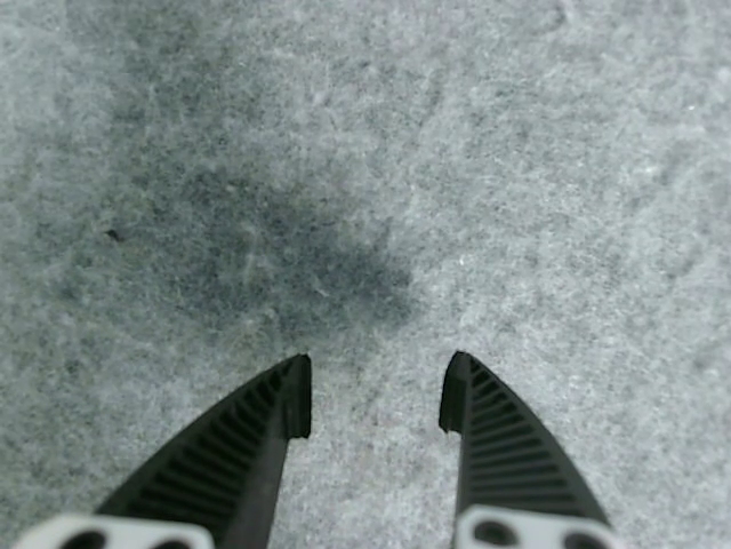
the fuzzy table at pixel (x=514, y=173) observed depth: 150mm.
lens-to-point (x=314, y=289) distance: 149mm.
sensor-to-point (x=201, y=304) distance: 147mm.
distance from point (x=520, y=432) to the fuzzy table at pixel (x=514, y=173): 81mm.
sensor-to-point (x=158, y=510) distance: 79mm.
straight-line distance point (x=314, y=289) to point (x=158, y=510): 78mm.
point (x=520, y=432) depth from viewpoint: 96mm.
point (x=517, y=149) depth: 150mm.
